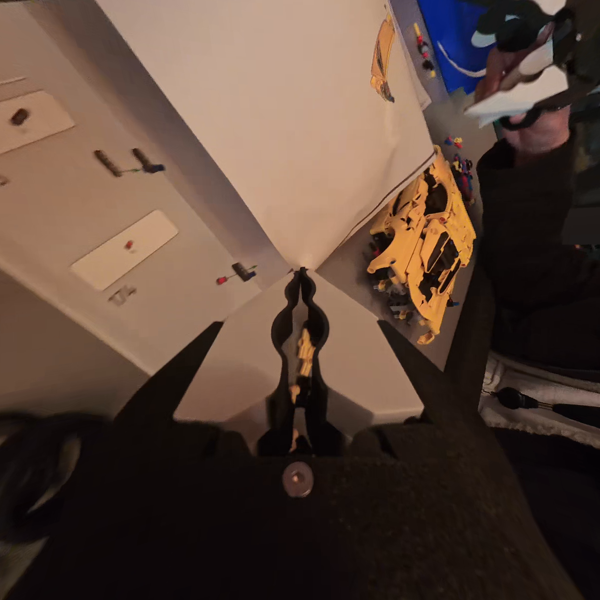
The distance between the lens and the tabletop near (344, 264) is 10.2 inches.
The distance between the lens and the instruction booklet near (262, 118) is 5.3 inches.
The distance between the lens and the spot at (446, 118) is 18.3 inches.
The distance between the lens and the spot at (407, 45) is 15.0 inches.
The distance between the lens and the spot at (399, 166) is 7.7 inches.
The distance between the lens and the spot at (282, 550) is 1.7 inches.
